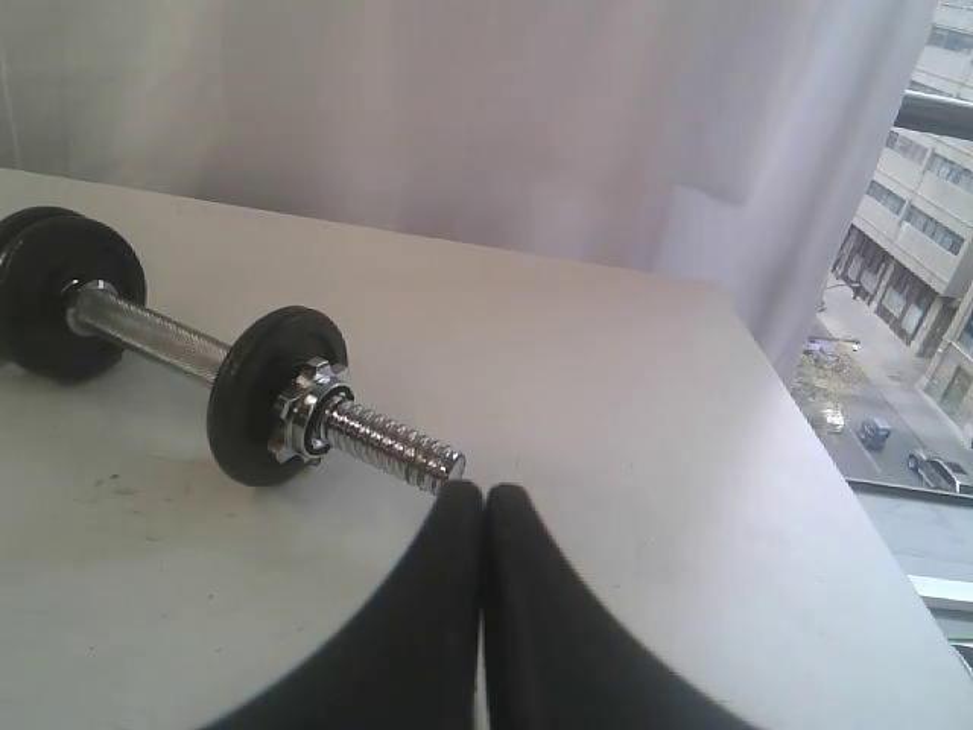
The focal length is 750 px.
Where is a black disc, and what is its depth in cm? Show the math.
Location: (292, 335)
Edge pixels: (235, 480), (307, 309)
Apparent span = √((307 - 235)² + (480 - 309)²) = 186 px
Actual span ≈ 9.1 cm
Depth = focal length × actual span / apparent span = 750 × 9.1 / 186 = 36.7 cm
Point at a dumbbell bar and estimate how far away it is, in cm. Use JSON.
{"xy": [72, 280], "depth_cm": 42.7}
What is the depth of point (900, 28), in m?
0.67
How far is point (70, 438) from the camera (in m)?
0.40
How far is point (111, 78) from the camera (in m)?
0.73
